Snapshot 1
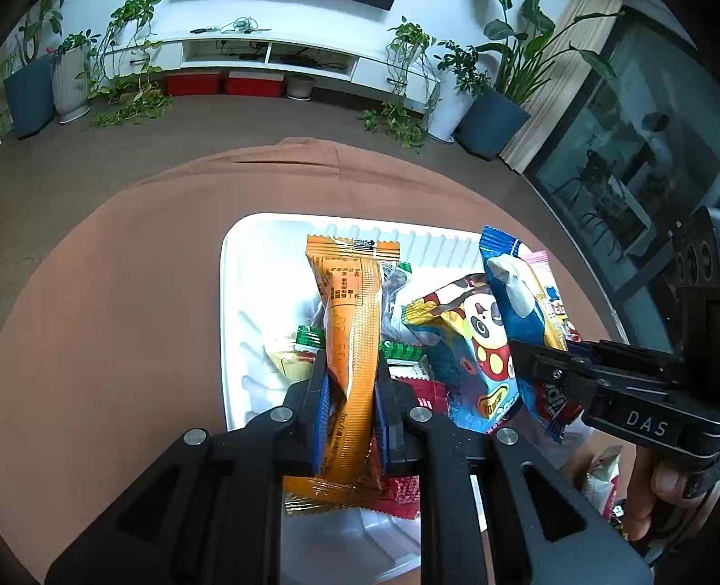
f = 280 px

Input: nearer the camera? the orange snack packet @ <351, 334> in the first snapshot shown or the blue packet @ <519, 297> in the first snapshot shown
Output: In the depth comparison of the orange snack packet @ <351, 334> in the first snapshot shown and the blue packet @ <519, 297> in the first snapshot shown, the closer one is the orange snack packet.
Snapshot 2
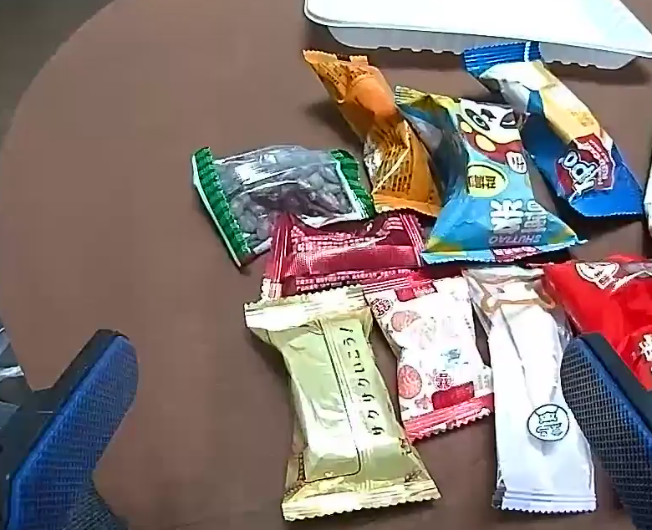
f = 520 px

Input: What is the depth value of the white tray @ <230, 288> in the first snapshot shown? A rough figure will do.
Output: Relative to the camera, the white tray @ <230, 288> in the first snapshot shown sits at a depth of 14 centimeters.
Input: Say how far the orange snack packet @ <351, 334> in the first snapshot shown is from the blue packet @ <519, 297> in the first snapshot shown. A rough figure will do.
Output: The 3D distance between the orange snack packet @ <351, 334> in the first snapshot shown and the blue packet @ <519, 297> in the first snapshot shown comes to 10 centimeters.
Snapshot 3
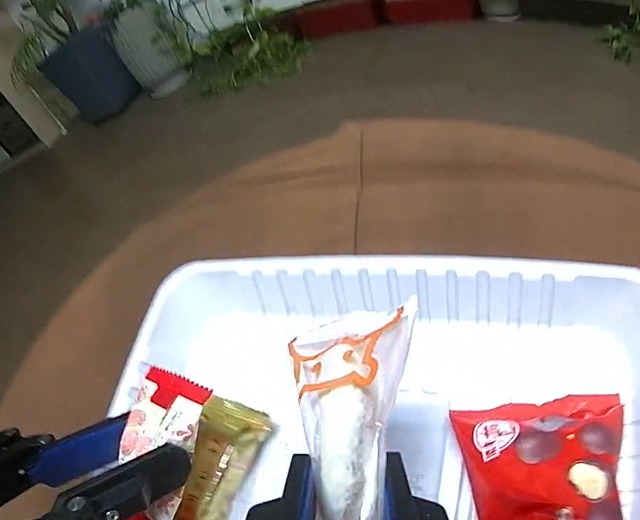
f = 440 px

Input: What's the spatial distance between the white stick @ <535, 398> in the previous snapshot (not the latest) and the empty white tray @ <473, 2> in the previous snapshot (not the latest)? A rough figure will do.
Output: The white stick @ <535, 398> in the previous snapshot (not the latest) and the empty white tray @ <473, 2> in the previous snapshot (not the latest) sit about 38 centimeters from each other.
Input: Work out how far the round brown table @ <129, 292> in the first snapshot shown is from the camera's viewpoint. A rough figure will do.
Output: In camera coordinates, the round brown table @ <129, 292> in the first snapshot shown has a depth of 13 centimeters.
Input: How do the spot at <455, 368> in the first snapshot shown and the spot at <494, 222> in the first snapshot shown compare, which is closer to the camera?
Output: Weighing the spot at <455, 368> in the first snapshot shown against the spot at <494, 222> in the first snapshot shown for camera distance, the nearer is the spot at <455, 368> in the first snapshot shown.
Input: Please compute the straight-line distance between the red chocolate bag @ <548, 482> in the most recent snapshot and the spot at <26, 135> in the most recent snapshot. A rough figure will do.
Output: The spot at <26, 135> in the most recent snapshot lies at a distance from the red chocolate bag @ <548, 482> in the most recent snapshot of about 302 centimeters.
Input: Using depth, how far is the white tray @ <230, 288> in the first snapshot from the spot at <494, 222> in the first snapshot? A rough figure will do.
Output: As the crow flies, the white tray @ <230, 288> in the first snapshot to the spot at <494, 222> in the first snapshot is 33 centimeters.
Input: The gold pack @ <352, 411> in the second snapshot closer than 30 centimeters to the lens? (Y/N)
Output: Y
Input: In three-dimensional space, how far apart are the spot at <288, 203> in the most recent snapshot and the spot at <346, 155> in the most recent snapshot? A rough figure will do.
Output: The direct distance between the spot at <288, 203> in the most recent snapshot and the spot at <346, 155> in the most recent snapshot works out to 5 centimeters.
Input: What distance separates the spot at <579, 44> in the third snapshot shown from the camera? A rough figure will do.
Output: The depth of the spot at <579, 44> in the third snapshot shown is 119 centimeters.
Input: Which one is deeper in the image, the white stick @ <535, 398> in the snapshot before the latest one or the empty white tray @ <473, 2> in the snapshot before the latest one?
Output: From the camera's viewpoint, the farther of the empty white tray @ <473, 2> in the snapshot before the latest one and the white stick @ <535, 398> in the snapshot before the latest one is the empty white tray.
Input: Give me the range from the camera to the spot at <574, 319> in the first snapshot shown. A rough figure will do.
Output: The spot at <574, 319> in the first snapshot shown lies at roughly 29 centimeters from the camera.
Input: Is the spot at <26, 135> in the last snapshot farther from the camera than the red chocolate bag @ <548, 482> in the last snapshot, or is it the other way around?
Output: Between the red chocolate bag @ <548, 482> in the last snapshot and the spot at <26, 135> in the last snapshot, the one that lies farther from the camera is the spot at <26, 135> in the last snapshot.
